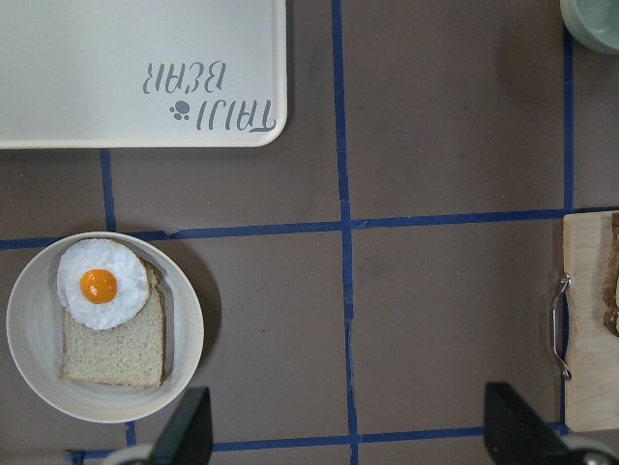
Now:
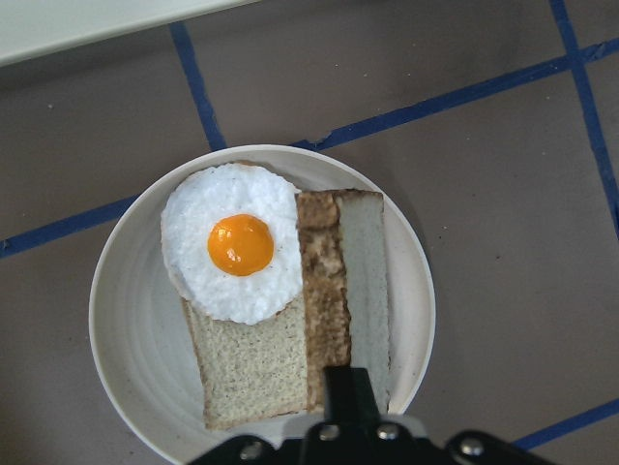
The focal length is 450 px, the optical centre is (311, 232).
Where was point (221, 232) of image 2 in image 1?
[89, 276]
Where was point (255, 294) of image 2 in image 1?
[101, 314]
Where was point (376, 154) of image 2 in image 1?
[204, 250]
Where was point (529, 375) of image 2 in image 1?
[266, 406]
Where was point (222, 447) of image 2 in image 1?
on the gripper
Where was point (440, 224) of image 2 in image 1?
[233, 301]
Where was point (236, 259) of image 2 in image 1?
[94, 293]
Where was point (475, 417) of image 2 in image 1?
[225, 420]
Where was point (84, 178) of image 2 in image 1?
[30, 219]
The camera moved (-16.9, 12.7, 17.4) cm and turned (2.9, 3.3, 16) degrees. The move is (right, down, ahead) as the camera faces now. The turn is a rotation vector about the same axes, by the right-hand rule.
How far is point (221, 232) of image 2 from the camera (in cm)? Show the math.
Same point in image 1: (89, 276)
Lens distortion: small
With the camera's turn undone = (89, 276) rotated by (-2.9, -3.3, -16) degrees = (79, 366)
Disparity in x = 79 - 221 = -142 px
Pixels from centre = 79 - 311 = -232 px
Depth = (focal length * move right - pixels from centre * move ahead) / disparity = (450 * (-16.9) - (-232) * 17.4) / (-142) = (-7605 - (-4036.8)) / (-142) = -3568.2 / (-142) = 25.1 cm
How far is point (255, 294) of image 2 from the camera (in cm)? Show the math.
Same point in image 1: (101, 314)
Lens distortion: small
With the camera's turn undone = (101, 314) rotated by (-2.9, -3.3, -16) degrees = (101, 401)
Disparity in x = 101 - 255 = -154 px
Pixels from centre = 101 - 311 = -210 px
Depth = (focal length * move right - pixels from centre * move ahead) / disparity = (450 * (-16.9) - (-210) * 17.4) / (-154) = (-7605 - (-3654)) / (-154) = -3951 / (-154) = 25.7 cm
